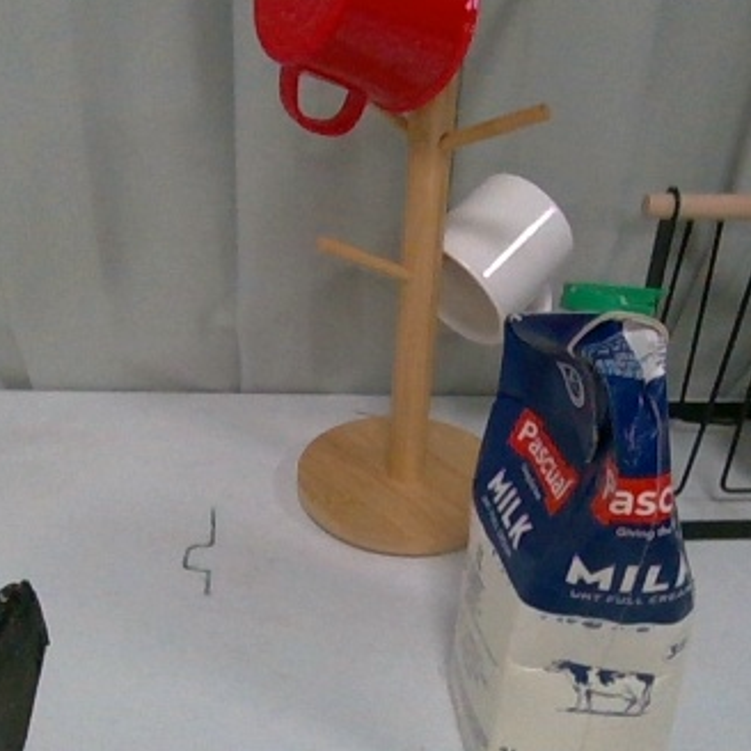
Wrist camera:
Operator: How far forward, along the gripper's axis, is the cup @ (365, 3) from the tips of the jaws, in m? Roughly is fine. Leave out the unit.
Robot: 0.29
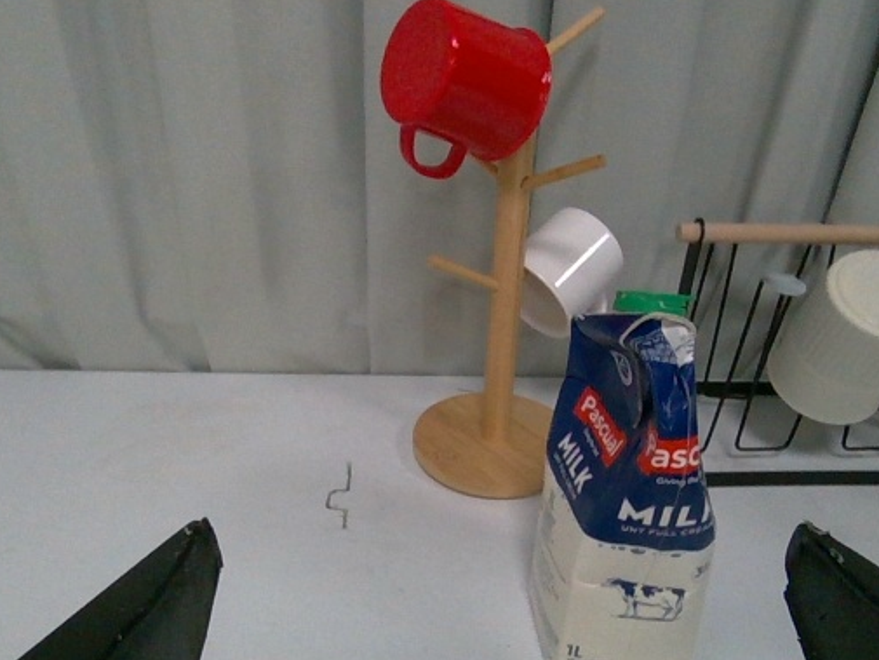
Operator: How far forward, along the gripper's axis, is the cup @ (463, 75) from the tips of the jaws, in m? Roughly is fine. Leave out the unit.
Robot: 0.29
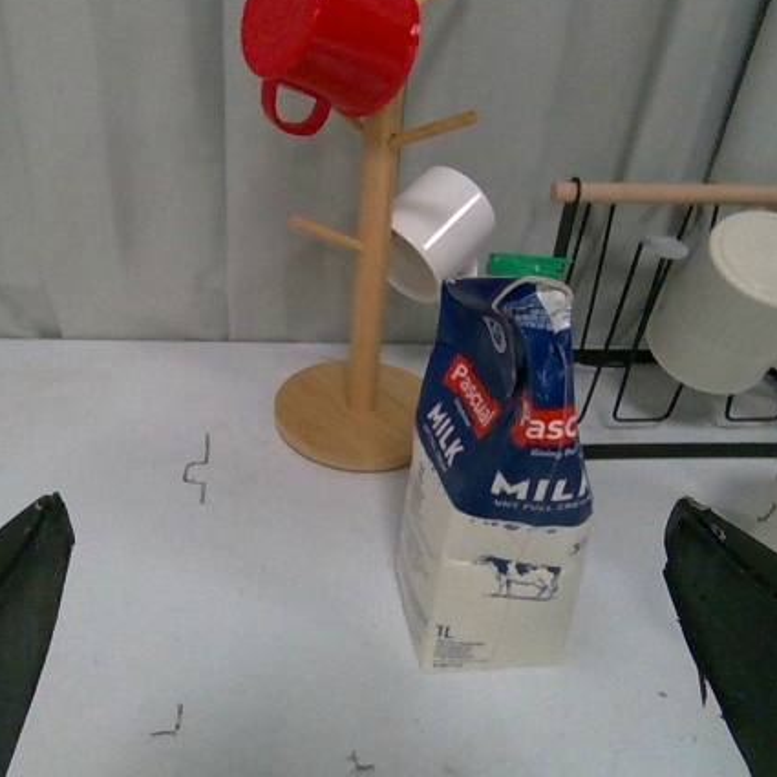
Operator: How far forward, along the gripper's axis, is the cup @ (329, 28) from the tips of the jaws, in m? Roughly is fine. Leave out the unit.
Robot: 0.29
